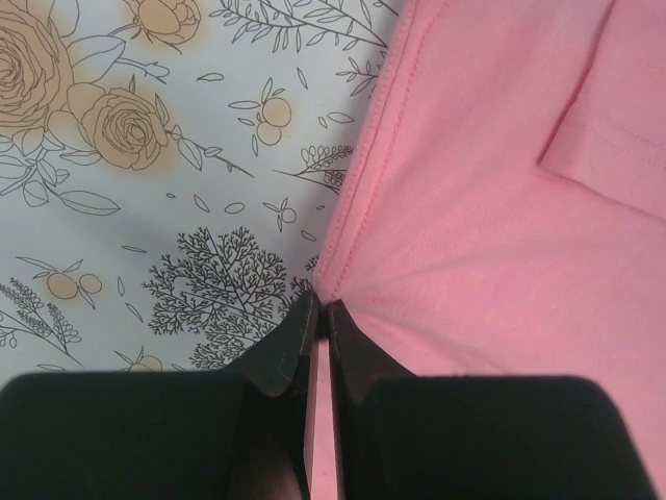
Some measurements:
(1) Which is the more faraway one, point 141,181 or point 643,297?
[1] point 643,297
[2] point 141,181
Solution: [1] point 643,297
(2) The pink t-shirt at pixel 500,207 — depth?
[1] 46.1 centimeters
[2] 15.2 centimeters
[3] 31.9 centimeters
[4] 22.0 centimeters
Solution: [2] 15.2 centimeters
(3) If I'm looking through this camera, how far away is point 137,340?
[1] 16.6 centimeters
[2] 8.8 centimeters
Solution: [1] 16.6 centimeters
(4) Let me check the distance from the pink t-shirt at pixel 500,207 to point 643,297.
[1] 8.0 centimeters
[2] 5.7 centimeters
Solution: [1] 8.0 centimeters
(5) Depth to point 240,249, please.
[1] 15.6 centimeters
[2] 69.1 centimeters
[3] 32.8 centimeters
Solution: [1] 15.6 centimeters
